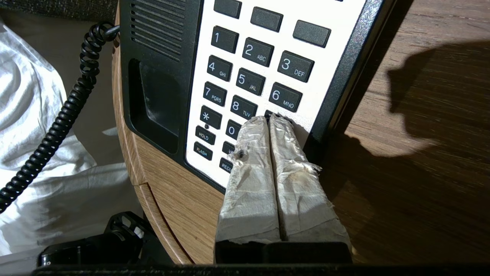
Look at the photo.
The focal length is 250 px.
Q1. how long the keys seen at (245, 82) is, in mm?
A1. 15 mm

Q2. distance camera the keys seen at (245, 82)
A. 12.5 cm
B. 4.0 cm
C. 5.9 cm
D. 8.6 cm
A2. A

